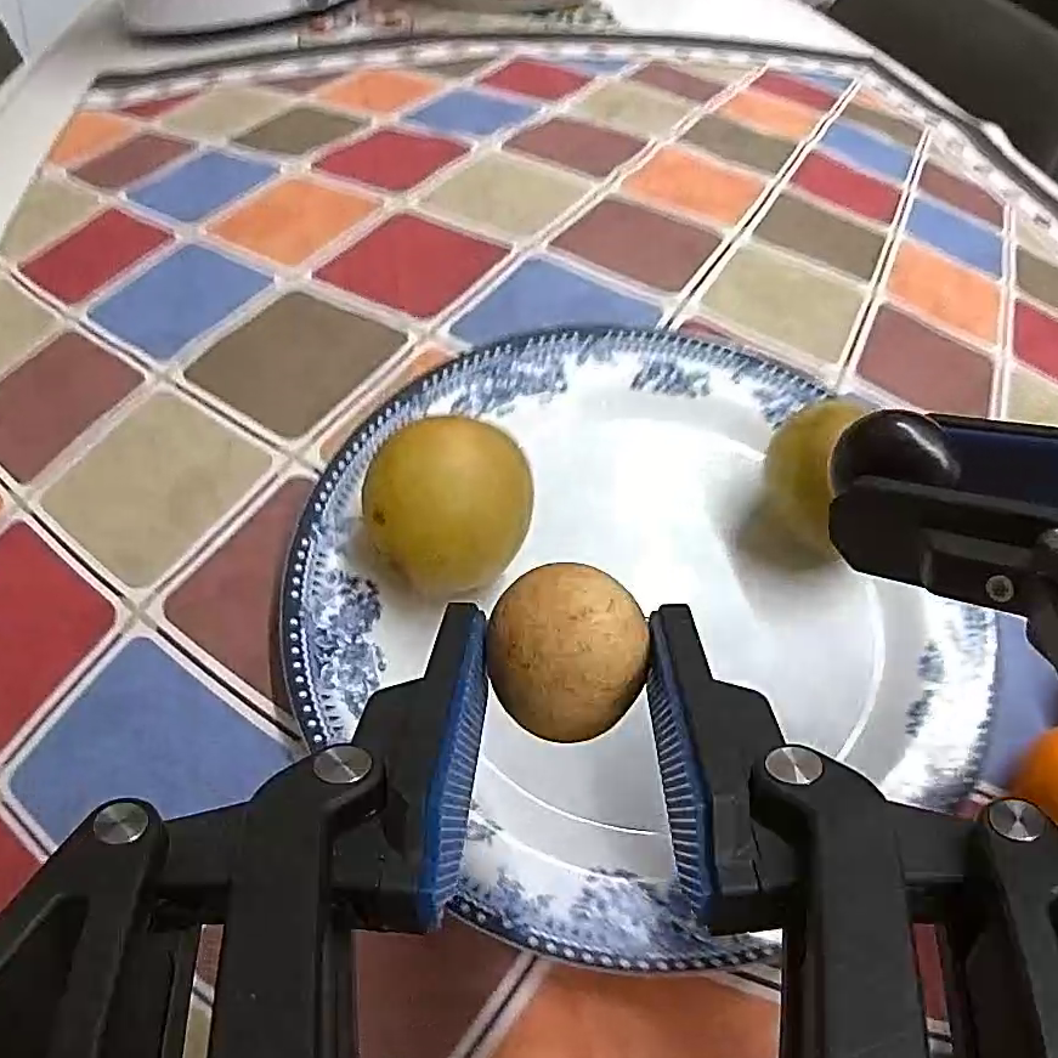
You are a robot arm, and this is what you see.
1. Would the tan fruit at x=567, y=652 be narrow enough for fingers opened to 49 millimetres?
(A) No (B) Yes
B
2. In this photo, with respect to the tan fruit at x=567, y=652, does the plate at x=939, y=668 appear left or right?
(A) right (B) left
A
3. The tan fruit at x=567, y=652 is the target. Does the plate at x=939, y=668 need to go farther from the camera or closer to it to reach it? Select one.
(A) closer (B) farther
A
